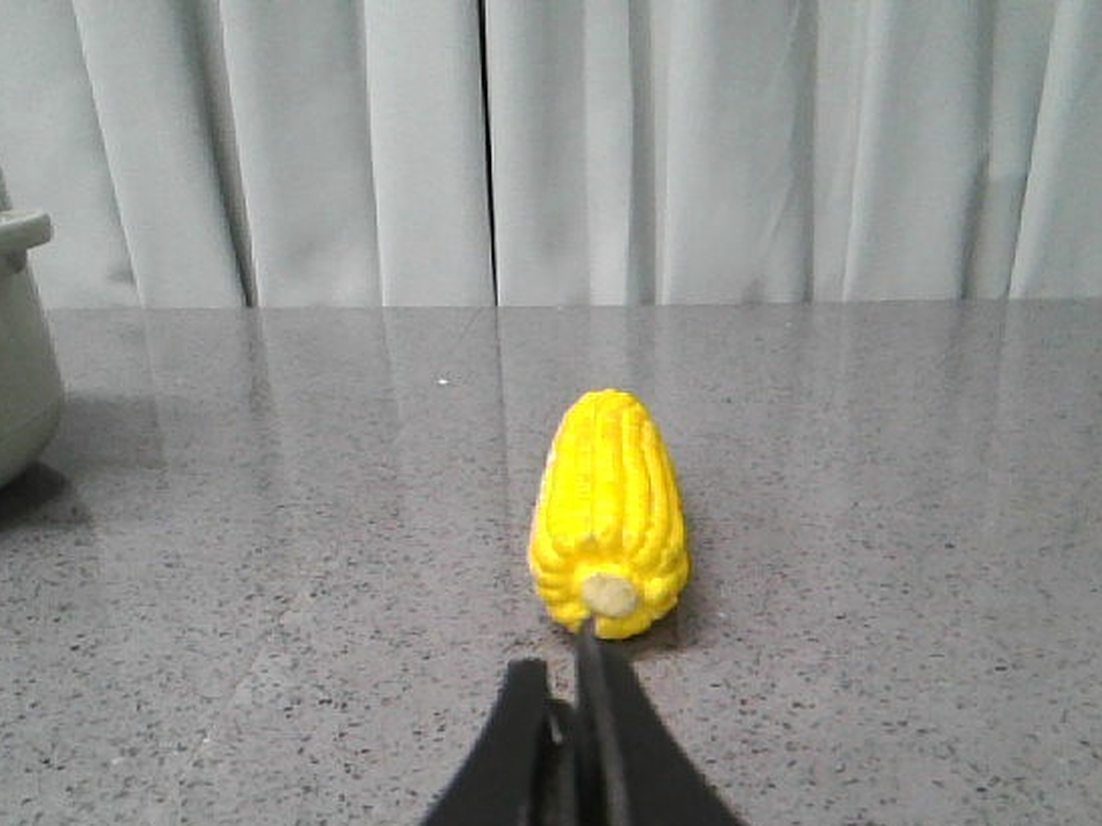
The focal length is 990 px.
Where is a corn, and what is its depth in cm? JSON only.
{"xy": [609, 538], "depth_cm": 29.7}
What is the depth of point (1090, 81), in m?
0.69
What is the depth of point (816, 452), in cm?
47.0
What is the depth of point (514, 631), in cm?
32.6
